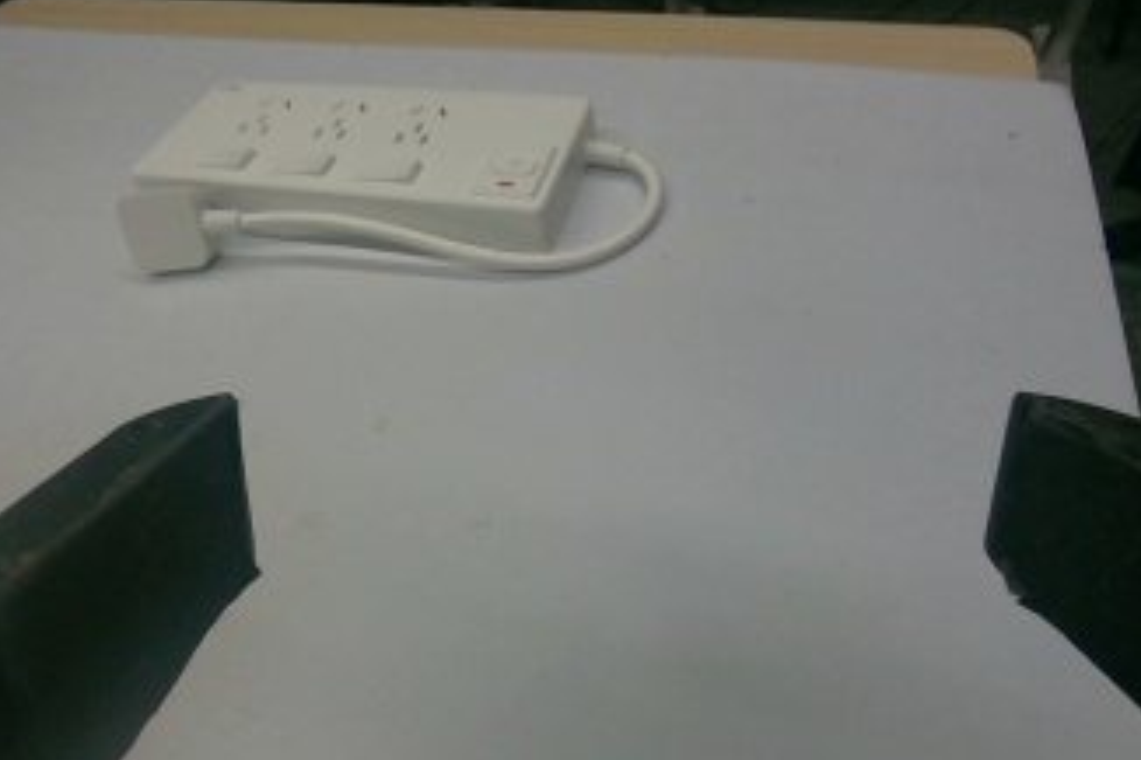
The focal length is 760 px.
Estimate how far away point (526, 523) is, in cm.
24.7
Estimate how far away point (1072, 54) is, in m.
1.52
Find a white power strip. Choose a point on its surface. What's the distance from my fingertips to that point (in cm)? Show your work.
Where the fingertips would meet: at (604, 414), depth ≈ 11.2 cm
White power strip: at (425, 169), depth ≈ 33.9 cm
Ahead = object depth - fingertip depth = 33.9 - 11.2 = 22.7 cm
Right of the fingertips ≈ -6.2 cm
Down from the fingertips ≈ -9.6 cm
Total distance = √(ahead² + right² + down²) = √(22.7² + (-6.2)² + (-9.6)²) = 25.4 cm
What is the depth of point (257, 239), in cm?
36.1
